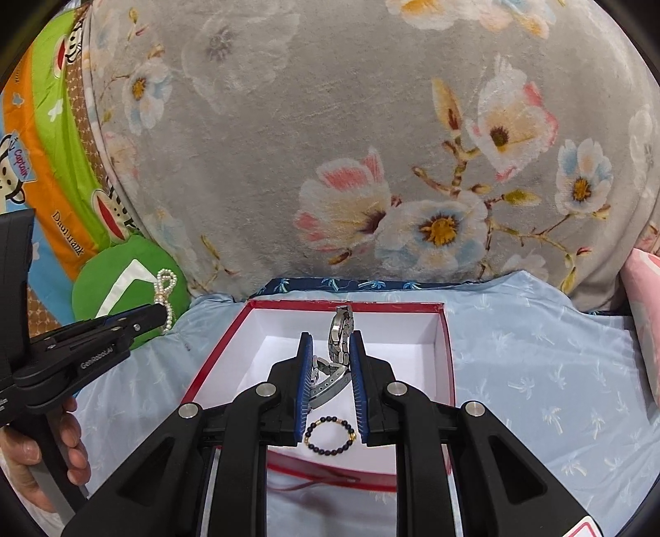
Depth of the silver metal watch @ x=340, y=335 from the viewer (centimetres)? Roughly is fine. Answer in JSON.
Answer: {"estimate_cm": 13}
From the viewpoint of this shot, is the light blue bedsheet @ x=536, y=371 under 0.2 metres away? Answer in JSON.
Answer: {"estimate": false}
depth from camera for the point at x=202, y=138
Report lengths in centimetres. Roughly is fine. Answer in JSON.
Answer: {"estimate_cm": 36}
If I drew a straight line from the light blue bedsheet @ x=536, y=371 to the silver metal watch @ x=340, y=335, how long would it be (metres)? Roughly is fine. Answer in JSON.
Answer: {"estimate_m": 0.40}
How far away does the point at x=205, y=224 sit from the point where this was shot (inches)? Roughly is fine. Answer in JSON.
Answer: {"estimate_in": 19}
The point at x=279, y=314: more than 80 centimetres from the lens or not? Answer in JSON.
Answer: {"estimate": false}
